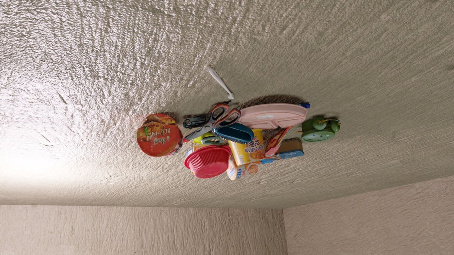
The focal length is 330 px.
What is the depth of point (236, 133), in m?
1.036
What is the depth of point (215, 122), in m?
1.005
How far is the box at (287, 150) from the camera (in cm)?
137.1
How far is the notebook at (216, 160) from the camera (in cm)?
132.8
